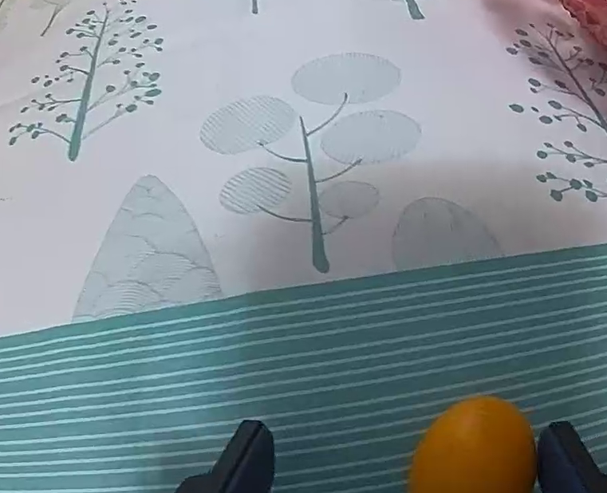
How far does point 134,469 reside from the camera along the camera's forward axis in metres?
0.129

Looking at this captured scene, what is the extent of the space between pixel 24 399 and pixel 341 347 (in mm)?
111

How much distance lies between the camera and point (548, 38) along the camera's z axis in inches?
8.00

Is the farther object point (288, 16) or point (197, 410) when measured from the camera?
point (288, 16)

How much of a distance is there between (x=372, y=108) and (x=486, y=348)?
0.333 ft

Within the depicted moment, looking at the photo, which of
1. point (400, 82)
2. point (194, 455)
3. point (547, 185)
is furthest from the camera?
point (400, 82)

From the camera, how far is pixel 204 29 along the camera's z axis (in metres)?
0.225

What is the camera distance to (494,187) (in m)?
0.162

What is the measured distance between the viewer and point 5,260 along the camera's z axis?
0.565 ft

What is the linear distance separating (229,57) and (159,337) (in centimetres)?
12.9

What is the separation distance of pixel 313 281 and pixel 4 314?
11.9 cm

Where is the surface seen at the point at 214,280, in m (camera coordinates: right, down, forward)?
(-0.029, 0.010, 0.156)

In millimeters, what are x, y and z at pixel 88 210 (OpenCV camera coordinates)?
(-84, -16, 177)

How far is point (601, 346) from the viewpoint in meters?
0.130

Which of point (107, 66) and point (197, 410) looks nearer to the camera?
point (197, 410)

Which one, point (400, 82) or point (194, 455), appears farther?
point (400, 82)

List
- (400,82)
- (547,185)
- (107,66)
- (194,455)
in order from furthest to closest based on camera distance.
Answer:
(107,66)
(400,82)
(547,185)
(194,455)

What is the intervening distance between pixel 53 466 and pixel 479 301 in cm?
14.6

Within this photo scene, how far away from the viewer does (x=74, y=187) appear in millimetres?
184

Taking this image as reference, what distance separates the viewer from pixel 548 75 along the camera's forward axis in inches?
7.46

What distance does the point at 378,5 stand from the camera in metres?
0.222

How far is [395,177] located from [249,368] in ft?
0.266

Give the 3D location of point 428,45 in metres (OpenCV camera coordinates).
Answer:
(0.052, -0.091, 0.202)
